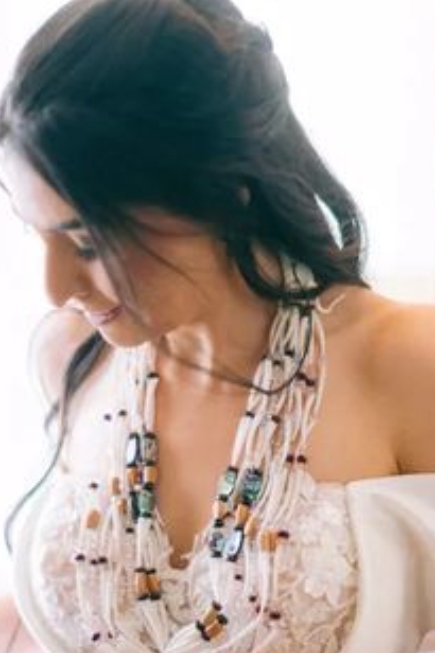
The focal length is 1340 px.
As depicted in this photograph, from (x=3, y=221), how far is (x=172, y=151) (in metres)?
1.42

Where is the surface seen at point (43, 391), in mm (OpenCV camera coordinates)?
(-136, 51, 1048)

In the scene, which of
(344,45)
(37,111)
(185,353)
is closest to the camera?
(37,111)

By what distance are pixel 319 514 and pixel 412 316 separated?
14 centimetres

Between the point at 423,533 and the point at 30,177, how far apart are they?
32cm

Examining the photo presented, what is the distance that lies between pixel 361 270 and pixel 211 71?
20 cm

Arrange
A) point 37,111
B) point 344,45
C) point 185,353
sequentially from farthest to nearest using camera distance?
point 344,45 > point 185,353 > point 37,111

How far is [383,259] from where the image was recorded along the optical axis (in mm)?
2136

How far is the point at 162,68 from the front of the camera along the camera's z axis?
0.78m

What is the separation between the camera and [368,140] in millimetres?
2045

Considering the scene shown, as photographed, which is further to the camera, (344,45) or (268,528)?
(344,45)

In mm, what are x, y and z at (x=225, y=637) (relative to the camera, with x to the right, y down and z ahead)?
(5, 192, 812)

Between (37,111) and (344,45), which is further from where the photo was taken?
(344,45)

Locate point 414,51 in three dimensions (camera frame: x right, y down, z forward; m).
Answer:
(0.29, -0.40, 2.01)

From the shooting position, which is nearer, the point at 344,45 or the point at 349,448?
the point at 349,448

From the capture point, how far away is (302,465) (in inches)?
32.9

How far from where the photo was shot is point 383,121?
2.04 m

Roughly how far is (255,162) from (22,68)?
15 centimetres

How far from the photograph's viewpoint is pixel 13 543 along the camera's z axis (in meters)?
0.93

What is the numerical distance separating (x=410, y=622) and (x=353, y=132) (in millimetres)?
1277

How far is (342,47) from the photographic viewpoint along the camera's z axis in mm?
2002

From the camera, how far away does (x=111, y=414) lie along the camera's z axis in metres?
0.93

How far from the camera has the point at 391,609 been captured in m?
0.82
